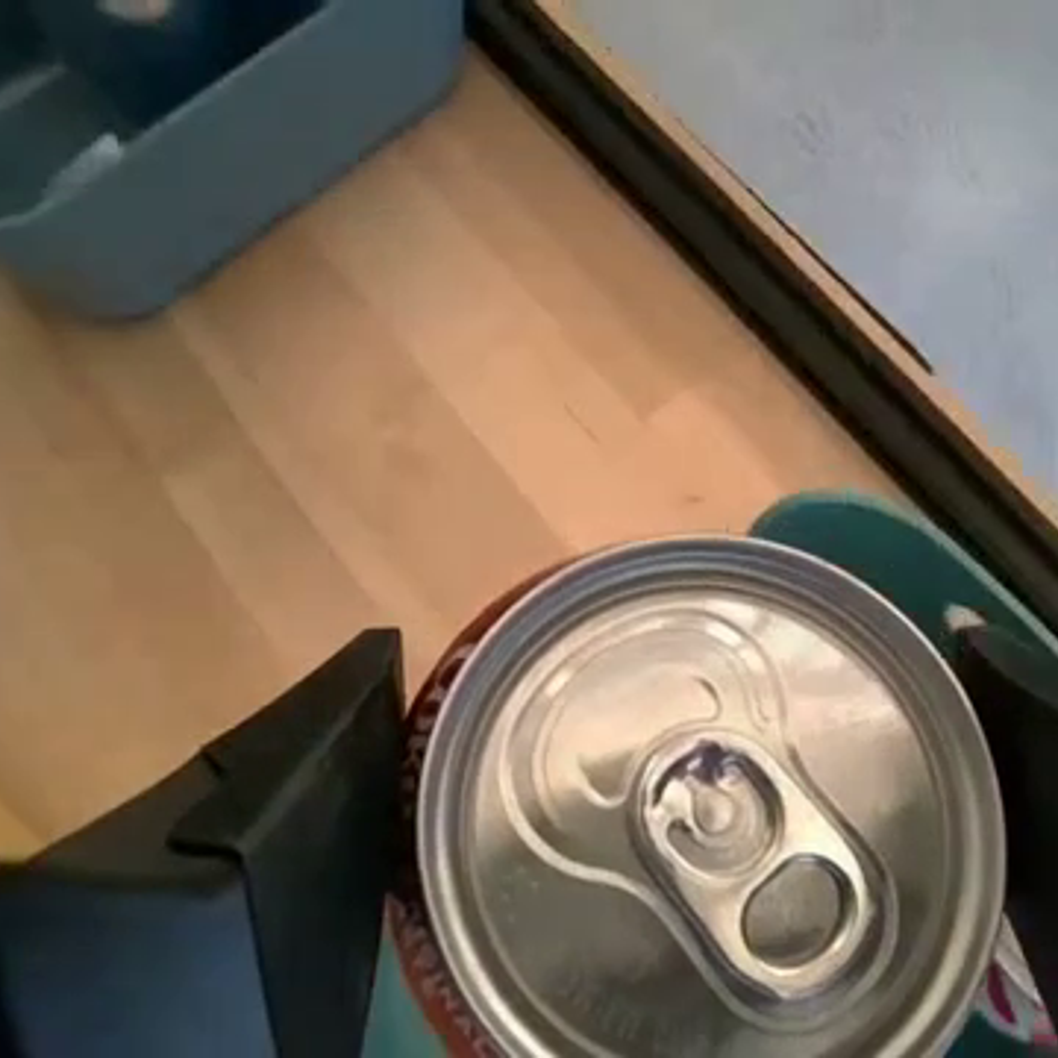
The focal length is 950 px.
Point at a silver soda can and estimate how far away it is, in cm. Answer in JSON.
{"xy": [706, 886], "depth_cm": 8.1}
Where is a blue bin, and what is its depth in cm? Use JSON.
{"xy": [104, 207], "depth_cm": 27.1}
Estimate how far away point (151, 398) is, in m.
0.333
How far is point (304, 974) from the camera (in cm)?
7.4
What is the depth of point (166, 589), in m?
0.312
